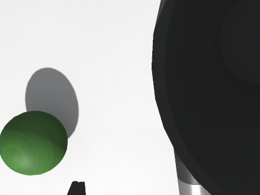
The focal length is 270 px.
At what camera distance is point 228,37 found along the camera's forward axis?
15.0 cm

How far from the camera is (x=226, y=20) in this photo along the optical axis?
5.84 inches

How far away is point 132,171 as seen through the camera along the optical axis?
197mm

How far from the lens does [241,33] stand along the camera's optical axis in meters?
0.148

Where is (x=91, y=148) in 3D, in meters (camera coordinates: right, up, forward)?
(-0.028, -0.037, 0.202)

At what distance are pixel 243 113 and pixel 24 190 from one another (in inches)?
7.64

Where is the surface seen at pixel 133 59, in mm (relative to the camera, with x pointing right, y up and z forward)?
(3, 24, 174)

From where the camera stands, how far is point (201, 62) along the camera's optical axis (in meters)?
0.101

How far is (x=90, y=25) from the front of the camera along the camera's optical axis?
0.177 m

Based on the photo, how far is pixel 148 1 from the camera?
162 millimetres

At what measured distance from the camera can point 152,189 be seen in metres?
0.196
